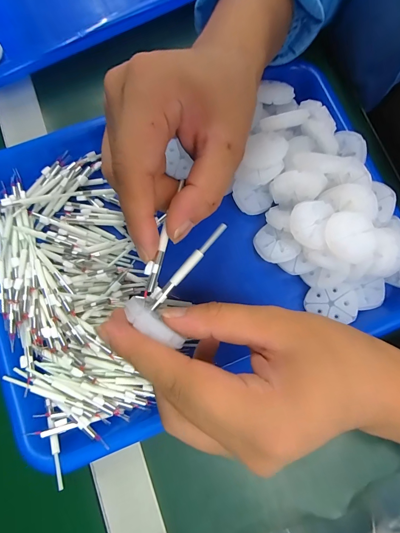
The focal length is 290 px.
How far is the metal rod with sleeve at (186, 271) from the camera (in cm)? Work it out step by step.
Edges: (226, 227), (151, 306)
Real size ≈ 6.4 cm
Size in pixels = √((226 - 151)² + (306 - 227)²) = 109 px
Depth = focal length × real size / size in pixels = 290 × 6.4 / 109 = 17.0 cm
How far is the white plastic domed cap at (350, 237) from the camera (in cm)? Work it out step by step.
Edges: (350, 211), (350, 264)
Real size ≈ 3.8 cm
Size in pixels = 264 - 211 = 53 px
Depth = focal length × real size / size in pixels = 290 × 3.8 / 53 = 20.8 cm
